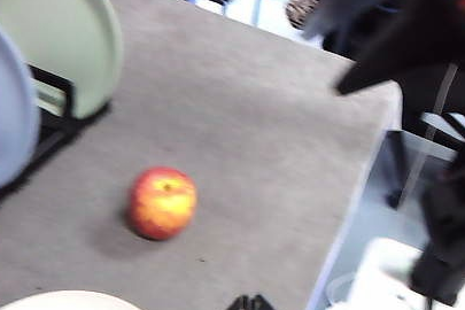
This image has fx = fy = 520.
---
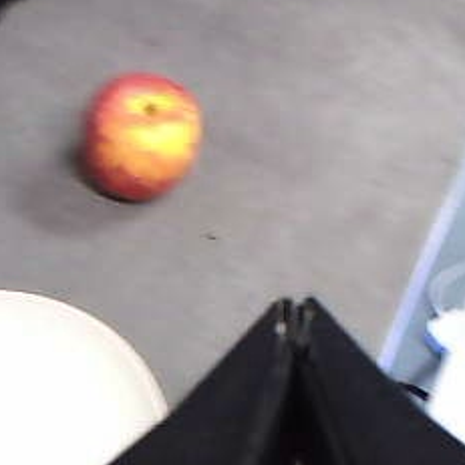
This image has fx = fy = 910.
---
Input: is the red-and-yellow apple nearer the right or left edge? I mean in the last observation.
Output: Left
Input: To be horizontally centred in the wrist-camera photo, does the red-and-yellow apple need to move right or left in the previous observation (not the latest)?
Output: Right
